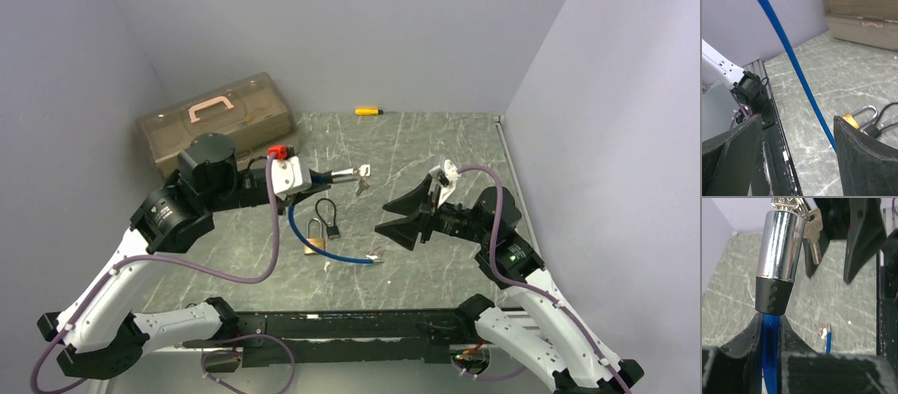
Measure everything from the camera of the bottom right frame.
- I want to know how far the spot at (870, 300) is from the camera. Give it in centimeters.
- approximately 57.1cm
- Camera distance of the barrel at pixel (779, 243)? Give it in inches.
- approximately 3.9in
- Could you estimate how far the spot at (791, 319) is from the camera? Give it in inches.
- approximately 23.8in
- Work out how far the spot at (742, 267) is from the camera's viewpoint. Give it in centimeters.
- approximately 78.7cm
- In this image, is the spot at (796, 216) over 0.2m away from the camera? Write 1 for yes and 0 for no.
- 0
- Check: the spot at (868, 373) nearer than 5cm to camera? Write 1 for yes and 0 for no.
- 1
